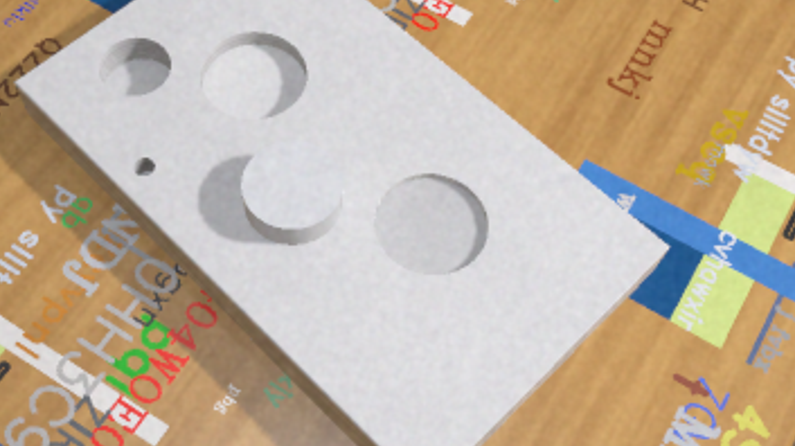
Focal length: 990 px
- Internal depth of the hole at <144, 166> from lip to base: 0.009 m
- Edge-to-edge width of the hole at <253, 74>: 0.038 m
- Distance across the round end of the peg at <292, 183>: 0.033 m
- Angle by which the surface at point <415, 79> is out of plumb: 90 deg
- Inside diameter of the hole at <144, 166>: 0.007 m
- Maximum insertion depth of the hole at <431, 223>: 0.003 m
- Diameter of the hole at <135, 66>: 0.026 m
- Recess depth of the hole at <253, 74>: 0.007 m
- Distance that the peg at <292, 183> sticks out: 0.011 m
